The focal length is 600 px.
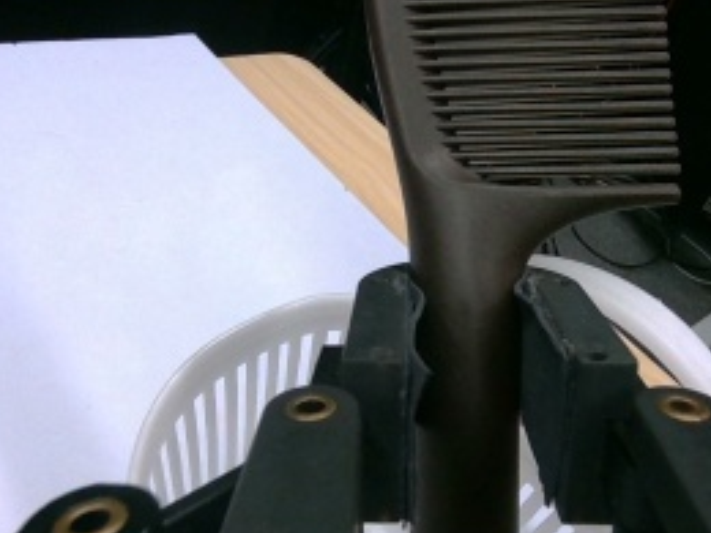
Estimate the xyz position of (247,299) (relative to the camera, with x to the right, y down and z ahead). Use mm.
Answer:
(-50, 15, 284)

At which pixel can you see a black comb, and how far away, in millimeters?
[520, 77], 86 millimeters

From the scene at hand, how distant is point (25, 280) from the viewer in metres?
0.268

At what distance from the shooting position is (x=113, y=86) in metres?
0.392

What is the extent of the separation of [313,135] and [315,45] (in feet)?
3.529

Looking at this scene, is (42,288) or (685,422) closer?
(685,422)

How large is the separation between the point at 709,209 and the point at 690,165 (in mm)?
314

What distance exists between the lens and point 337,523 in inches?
2.01

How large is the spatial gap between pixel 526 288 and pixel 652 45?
0.040 meters

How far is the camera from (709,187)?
4.441 ft

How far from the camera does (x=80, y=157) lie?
1.098 feet

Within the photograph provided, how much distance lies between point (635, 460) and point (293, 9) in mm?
1432

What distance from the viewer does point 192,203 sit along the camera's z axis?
1.074 ft

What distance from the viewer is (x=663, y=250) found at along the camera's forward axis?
5.256 ft

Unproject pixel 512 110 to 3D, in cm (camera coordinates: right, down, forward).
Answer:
(2.3, -2.3, 8.6)

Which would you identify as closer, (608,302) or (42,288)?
(608,302)

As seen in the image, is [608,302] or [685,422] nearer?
[685,422]

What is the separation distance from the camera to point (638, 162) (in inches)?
3.21
